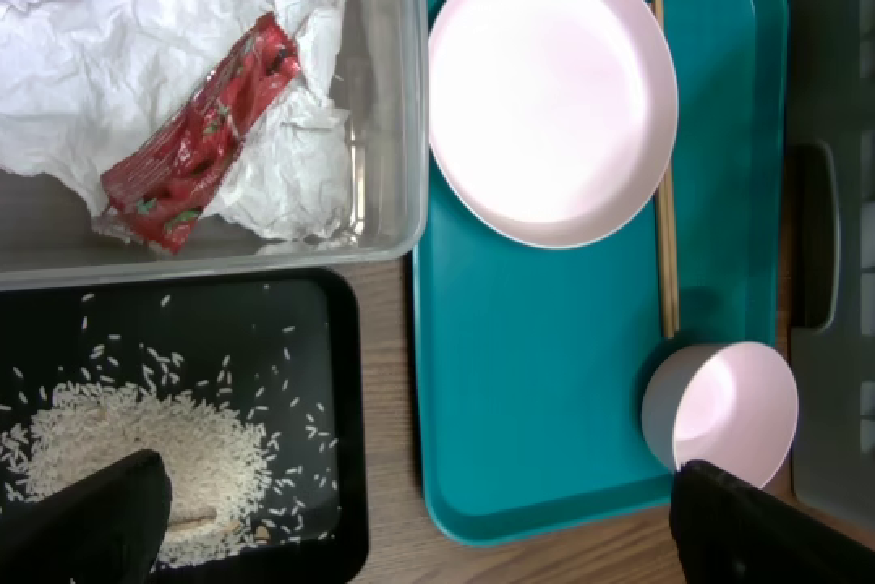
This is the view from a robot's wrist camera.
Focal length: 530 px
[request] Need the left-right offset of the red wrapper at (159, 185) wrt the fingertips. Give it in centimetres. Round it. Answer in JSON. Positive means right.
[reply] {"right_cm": -12}
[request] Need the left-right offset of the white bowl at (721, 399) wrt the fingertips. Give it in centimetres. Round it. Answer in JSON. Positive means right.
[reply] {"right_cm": 24}
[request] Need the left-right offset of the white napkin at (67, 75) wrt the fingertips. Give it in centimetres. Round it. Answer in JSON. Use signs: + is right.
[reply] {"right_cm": -17}
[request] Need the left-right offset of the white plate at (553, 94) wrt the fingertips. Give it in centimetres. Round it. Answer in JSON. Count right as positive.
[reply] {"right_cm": 9}
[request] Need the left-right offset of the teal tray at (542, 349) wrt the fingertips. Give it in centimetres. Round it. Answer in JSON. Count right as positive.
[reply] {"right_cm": 8}
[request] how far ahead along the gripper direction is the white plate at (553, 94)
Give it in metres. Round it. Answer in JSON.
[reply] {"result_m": 0.31}
